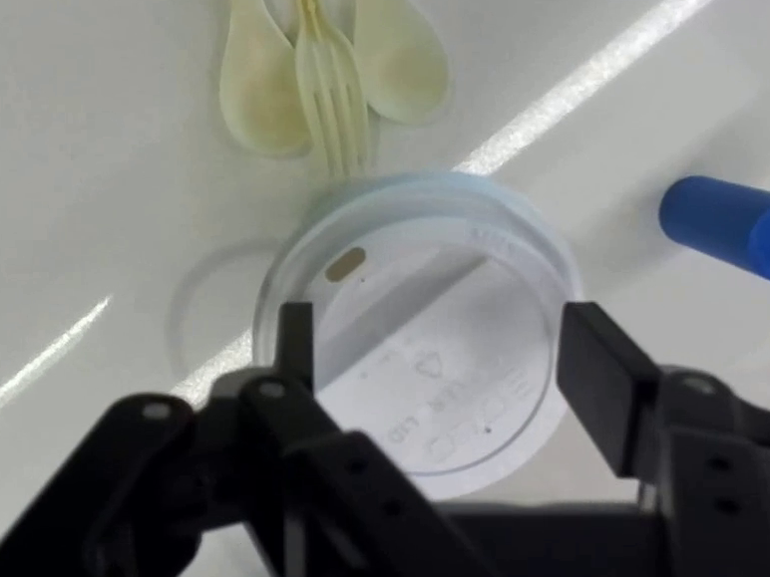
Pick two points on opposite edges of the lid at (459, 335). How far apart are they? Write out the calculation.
True size ≈ 7.9 cm
Endpoints: (312, 222), (562, 414)
Size in pixels = √((562 - 312)² + (414 - 222)²) = 315 px
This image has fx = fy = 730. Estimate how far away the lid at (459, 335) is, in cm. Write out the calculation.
Distance = focal length × true size / size in pixels = 730 × 7.9 / 315 = 18.3 cm
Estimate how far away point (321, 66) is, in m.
0.27
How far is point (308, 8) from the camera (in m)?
0.28
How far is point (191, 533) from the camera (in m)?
0.12
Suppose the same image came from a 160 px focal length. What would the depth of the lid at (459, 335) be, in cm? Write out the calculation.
Distance = focal length × true size / size in pixels = 160 × 7.9 / 315 = 4.0 cm
